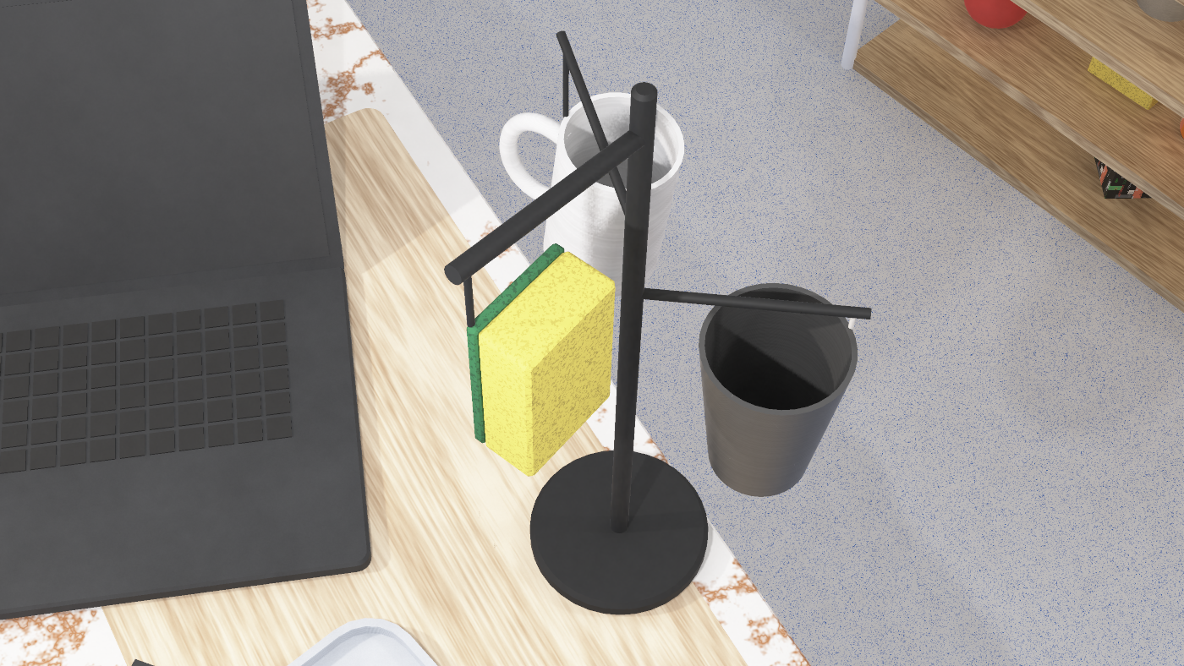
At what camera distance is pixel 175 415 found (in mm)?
1097

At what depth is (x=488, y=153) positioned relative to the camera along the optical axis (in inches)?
84.77

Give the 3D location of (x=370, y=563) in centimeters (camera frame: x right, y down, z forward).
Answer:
(-14.0, 14.6, 105.2)

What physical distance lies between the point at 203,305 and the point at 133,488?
5.74 inches

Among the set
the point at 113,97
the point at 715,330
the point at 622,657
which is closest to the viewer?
the point at 715,330

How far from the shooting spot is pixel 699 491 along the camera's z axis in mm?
1878

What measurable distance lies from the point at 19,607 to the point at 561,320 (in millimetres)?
488

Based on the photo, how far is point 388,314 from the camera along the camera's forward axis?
116.0 cm

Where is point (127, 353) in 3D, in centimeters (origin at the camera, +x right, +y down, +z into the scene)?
(-31.4, 1.4, 112.3)

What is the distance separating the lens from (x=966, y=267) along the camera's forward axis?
206.0 cm

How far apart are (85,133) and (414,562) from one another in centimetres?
35.9

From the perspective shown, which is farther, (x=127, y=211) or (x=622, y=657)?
(x=127, y=211)

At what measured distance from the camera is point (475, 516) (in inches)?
42.19

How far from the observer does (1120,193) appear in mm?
2092

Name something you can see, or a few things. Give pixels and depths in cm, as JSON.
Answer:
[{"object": "cup", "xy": [770, 379], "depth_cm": 90.3}]

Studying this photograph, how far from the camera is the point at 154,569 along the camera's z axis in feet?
3.394

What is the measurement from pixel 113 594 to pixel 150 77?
1.100ft

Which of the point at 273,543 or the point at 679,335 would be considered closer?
the point at 273,543
